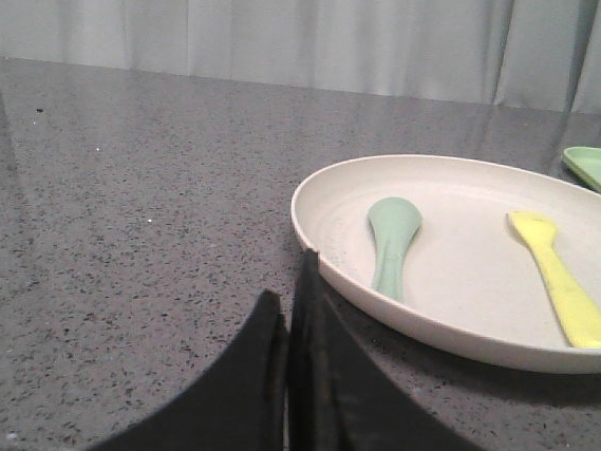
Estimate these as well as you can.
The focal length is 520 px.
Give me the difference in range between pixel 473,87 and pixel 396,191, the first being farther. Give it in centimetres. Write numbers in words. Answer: thirty-five centimetres
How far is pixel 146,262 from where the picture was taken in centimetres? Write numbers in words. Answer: twenty-nine centimetres
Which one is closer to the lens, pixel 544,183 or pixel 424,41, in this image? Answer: pixel 544,183
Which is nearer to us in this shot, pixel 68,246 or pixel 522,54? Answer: pixel 68,246
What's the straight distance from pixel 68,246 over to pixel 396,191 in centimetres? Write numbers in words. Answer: twenty-three centimetres
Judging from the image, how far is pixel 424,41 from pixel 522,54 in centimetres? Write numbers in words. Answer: thirteen centimetres
